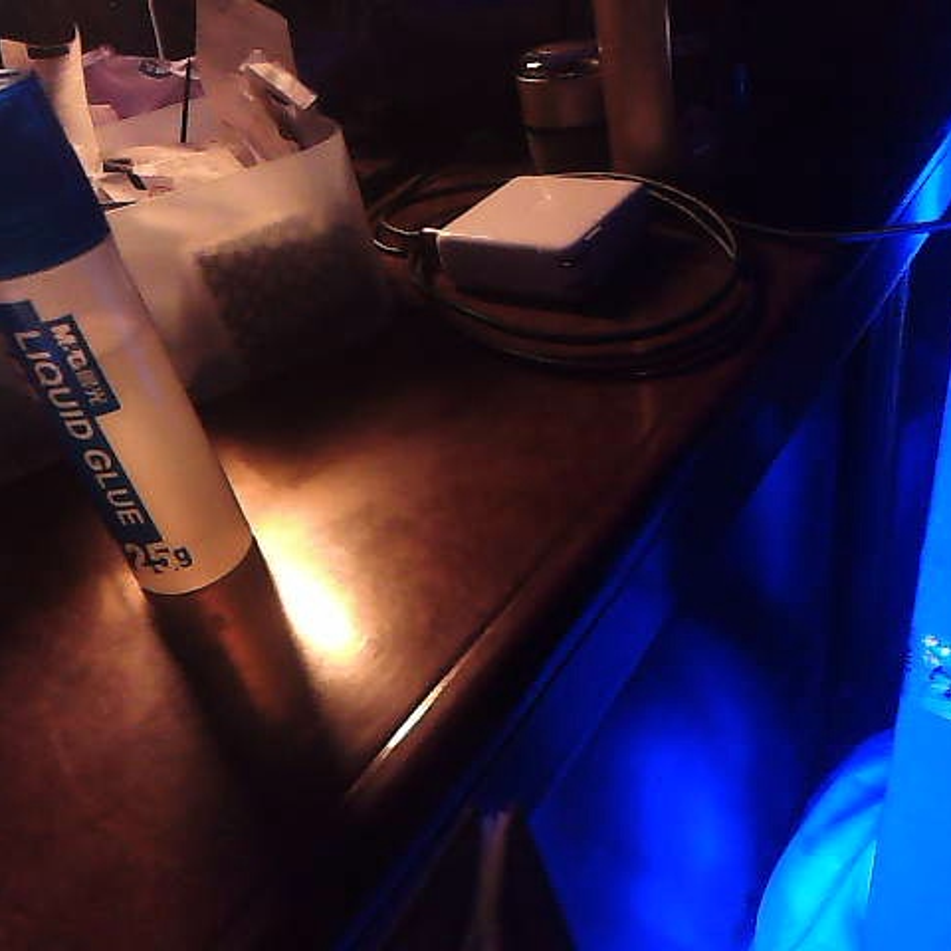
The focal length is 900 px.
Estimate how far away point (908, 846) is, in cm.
48.8
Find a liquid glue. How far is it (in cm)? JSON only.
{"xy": [18, 218], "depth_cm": 21.5}
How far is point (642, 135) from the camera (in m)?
0.470
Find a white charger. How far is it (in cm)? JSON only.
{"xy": [547, 236], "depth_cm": 40.6}
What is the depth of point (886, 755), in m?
0.914
